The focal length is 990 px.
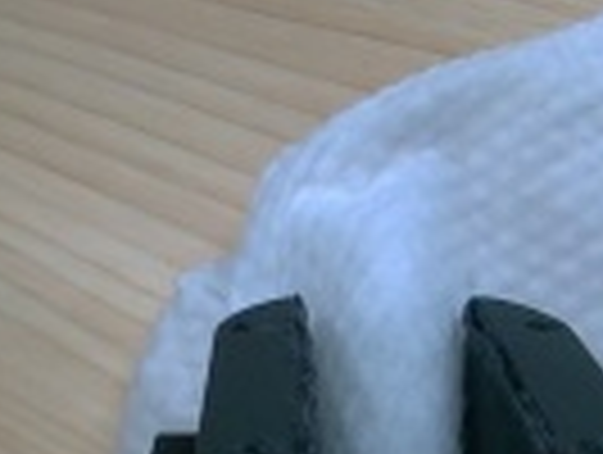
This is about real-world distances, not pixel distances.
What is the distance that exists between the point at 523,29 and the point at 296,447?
106 mm

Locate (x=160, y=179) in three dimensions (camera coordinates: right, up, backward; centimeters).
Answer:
(-2.1, 0.7, -15.2)

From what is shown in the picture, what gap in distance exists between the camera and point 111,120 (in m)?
0.16

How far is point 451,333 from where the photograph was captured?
0.324 ft

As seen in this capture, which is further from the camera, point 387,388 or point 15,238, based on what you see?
point 15,238

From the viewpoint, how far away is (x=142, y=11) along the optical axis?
7.00 inches

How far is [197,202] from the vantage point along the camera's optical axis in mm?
148

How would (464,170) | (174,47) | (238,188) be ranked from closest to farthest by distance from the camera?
(464,170)
(238,188)
(174,47)

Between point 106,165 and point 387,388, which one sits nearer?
point 387,388

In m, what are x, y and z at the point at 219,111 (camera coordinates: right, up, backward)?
(-0.013, 0.018, -0.159)

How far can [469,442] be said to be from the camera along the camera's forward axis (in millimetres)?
91

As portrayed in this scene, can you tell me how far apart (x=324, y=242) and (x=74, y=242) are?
0.175 ft

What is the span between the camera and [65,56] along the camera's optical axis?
0.17 metres

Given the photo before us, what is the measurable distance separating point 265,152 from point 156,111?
0.070ft

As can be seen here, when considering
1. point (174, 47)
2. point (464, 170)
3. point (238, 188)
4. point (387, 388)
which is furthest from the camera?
point (174, 47)

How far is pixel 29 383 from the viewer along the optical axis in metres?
0.13

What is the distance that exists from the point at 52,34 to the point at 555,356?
12.2cm

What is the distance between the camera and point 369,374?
95 mm

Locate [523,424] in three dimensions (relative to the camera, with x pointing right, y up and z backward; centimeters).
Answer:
(1.7, -1.6, -7.6)

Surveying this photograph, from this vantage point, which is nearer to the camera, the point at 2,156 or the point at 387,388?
the point at 387,388

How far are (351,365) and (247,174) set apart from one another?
0.06 metres

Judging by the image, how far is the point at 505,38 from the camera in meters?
0.16
